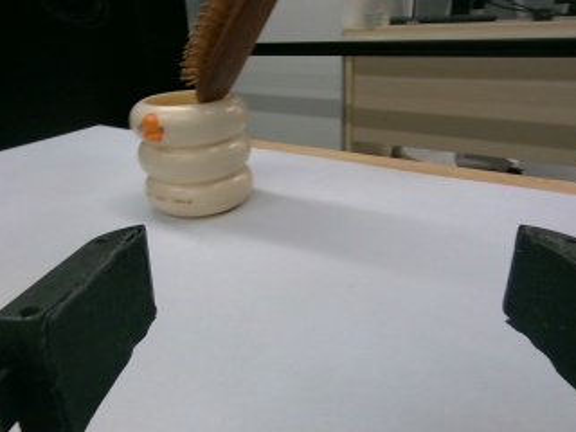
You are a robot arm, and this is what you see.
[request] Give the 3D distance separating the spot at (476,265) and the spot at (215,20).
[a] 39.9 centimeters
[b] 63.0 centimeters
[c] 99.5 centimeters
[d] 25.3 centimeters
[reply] [d] 25.3 centimeters
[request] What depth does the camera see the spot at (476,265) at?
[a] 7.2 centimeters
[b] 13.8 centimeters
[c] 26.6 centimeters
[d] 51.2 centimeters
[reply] [c] 26.6 centimeters
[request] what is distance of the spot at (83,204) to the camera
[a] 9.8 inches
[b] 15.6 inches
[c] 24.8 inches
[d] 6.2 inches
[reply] [b] 15.6 inches
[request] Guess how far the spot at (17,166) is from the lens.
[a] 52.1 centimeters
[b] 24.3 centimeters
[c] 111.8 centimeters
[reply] [a] 52.1 centimeters
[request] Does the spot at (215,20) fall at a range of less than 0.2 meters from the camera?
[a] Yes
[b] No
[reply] [b] No
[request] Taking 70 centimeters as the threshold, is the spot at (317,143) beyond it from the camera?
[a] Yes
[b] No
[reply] [a] Yes
